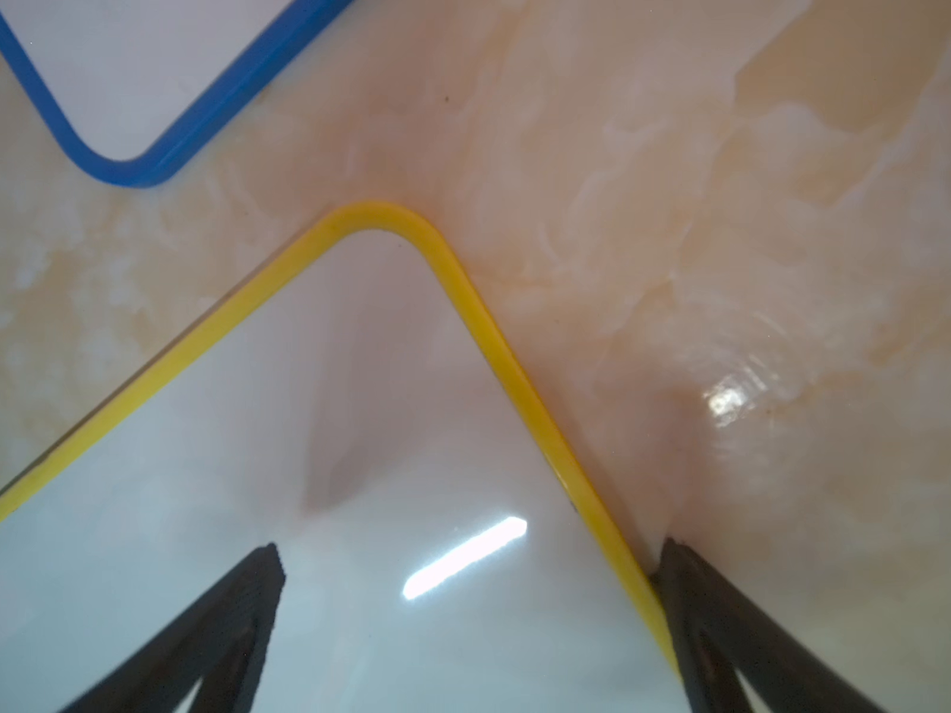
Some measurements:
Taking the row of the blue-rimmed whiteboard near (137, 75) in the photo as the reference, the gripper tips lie below it.
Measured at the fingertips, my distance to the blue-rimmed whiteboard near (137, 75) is 13.8 centimeters.
